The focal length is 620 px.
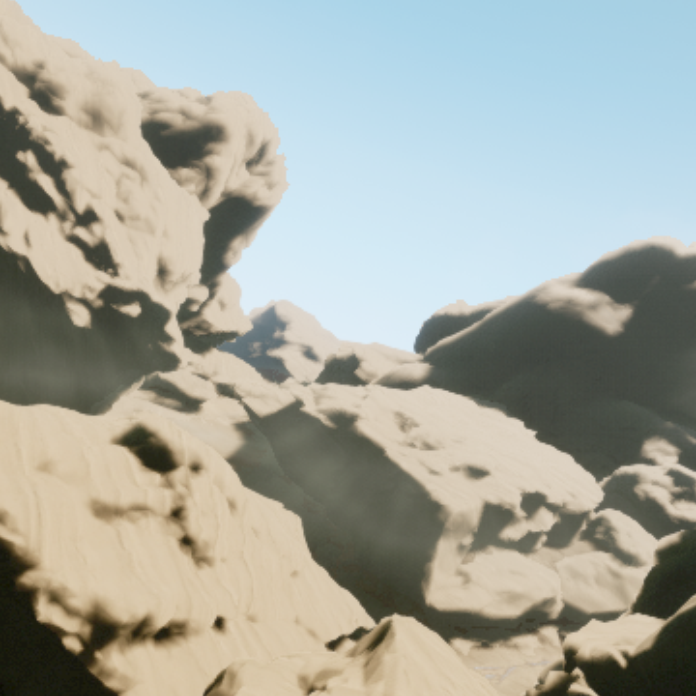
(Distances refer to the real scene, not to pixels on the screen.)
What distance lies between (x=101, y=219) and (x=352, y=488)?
36.4 meters

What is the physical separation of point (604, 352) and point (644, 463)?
62.6 ft

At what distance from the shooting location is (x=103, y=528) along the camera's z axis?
2174 centimetres

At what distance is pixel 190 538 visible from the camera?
79.3 ft

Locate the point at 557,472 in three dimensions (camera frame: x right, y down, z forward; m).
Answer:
(19.05, 11.98, 60.12)

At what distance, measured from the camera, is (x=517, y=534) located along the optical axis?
51942mm

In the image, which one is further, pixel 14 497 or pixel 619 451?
pixel 619 451

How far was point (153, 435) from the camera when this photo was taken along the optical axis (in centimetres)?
2548

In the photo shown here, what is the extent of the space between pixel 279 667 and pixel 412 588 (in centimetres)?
3373

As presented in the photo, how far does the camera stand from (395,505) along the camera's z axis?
51.2 meters

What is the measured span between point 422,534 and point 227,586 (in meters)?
26.8

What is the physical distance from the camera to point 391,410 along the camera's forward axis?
204ft

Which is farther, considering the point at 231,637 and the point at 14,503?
the point at 231,637

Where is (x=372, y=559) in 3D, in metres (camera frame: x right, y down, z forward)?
(1.75, 16.92, 48.18)

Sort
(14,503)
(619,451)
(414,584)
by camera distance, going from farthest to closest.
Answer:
1. (619,451)
2. (414,584)
3. (14,503)

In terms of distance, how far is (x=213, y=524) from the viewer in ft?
82.0

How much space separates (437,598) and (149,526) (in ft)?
93.6

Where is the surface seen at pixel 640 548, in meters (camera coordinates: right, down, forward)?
(24.26, 17.23, 54.74)

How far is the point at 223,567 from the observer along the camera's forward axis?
83.3 ft

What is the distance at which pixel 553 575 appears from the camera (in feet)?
164

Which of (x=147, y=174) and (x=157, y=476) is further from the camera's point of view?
(x=147, y=174)

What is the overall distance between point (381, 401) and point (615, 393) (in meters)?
37.4

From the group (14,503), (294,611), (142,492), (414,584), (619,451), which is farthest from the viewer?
(619,451)
